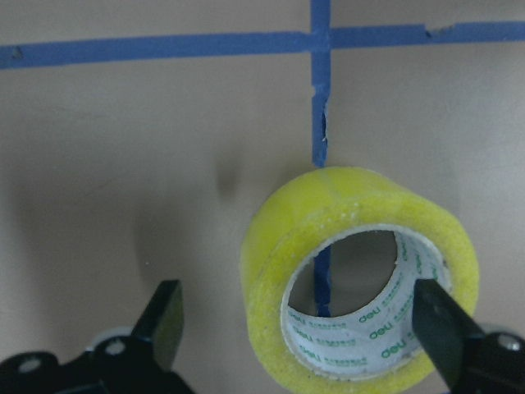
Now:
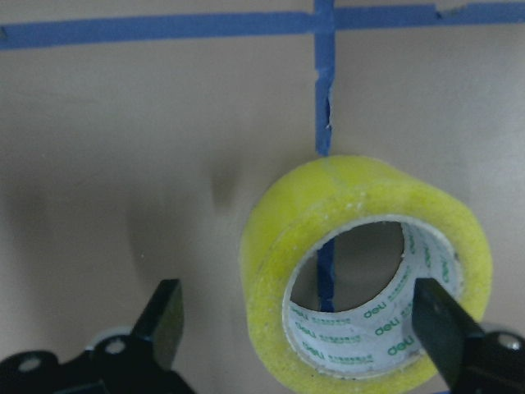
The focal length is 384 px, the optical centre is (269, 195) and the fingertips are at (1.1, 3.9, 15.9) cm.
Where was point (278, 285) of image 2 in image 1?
[277, 290]
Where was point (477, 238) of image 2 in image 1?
[464, 246]
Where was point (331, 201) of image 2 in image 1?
[327, 211]
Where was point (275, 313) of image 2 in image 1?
[273, 318]
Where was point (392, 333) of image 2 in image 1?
[386, 337]
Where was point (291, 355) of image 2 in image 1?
[289, 357]
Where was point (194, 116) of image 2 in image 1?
[198, 130]
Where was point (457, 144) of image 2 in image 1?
[447, 156]
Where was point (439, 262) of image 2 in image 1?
[429, 268]
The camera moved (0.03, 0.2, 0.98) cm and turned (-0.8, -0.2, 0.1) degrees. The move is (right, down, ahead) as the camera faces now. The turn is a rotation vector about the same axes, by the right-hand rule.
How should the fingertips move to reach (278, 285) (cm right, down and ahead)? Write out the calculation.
Same point in image 1: (277, 290)
Lens distortion: small
Without the rotation = (277, 290) rotated by (0.8, 0.2, -0.1) degrees = (278, 284)
Parallax in y = 284 − 285 = -1 px, too small to triangulate
Depth ≈ 15.9 cm
Right of the camera = (x − centre x) × depth ÷ focal length = (278 − 269) × 15.9 ÷ 384 = 0.4 cm
Down from the camera = (y − centre y) × depth ÷ focal length = (285 − 195) × 15.9 ÷ 384 = 3.7 cm
Offset = (right, down, depth) − fingertips = (0.4, 3.7, 15.9) − (1.1, 3.9, 15.9) = (-0.7, -0.2, 0.0) cm
Between the fingers? yes
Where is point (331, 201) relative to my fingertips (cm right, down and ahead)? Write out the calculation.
Same point in image 1: (327, 211)
Lens distortion: small
Without the rotation = (327, 211) rotated by (0.8, 0.2, -0.1) degrees = (328, 206)
Parallax in y = 206 − 201 = 5 px, too small to triangulate
Depth ≈ 15.2 cm
Right of the camera = (x − centre x) × depth ÷ focal length = (331 − 269) × 15.2 ÷ 384 = 2.5 cm
Down from the camera = (y − centre y) × depth ÷ focal length = (201 − 195) × 15.2 ÷ 384 = 0.2 cm
Offset = (right, down, depth) − fingertips = (2.5, 0.2, 15.2) − (1.1, 3.9, 15.9) = (1.4, -3.7, -0.7) cm
Between the fingers? no
